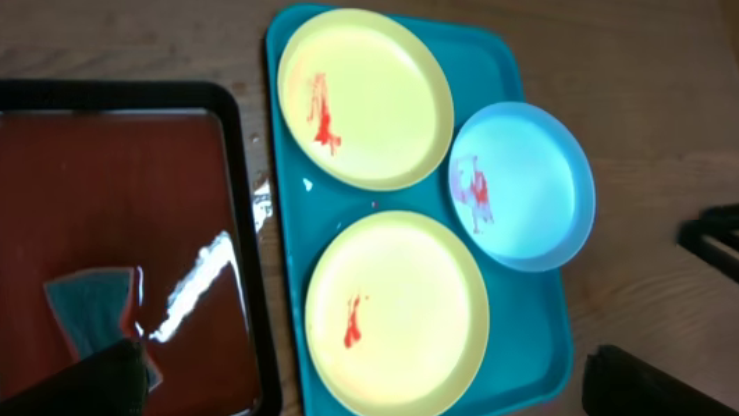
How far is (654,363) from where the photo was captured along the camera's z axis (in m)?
0.556

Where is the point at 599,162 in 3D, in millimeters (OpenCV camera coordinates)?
(300, -60, 590)

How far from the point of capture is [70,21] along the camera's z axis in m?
0.356

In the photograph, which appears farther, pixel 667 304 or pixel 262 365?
pixel 667 304

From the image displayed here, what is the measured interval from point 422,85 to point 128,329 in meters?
0.351

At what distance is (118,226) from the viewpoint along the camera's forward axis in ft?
1.106

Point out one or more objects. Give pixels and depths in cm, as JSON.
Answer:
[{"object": "light-blue plate", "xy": [523, 181], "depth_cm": 51.4}, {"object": "bluish-grey rag", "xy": [95, 306], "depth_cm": 29.5}]

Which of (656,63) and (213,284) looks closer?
(213,284)

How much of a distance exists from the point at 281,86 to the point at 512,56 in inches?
11.45

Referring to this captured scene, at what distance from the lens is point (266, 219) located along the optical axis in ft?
1.271

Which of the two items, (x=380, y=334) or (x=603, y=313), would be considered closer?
(x=380, y=334)

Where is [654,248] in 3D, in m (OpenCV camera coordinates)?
(0.381, 0.054, 0.602)

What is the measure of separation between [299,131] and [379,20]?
0.147 m

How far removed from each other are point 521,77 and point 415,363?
370 millimetres

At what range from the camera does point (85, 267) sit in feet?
1.059

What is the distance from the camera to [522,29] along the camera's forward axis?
1.911 ft

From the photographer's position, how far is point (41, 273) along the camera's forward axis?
311 millimetres

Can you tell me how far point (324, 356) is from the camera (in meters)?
0.384
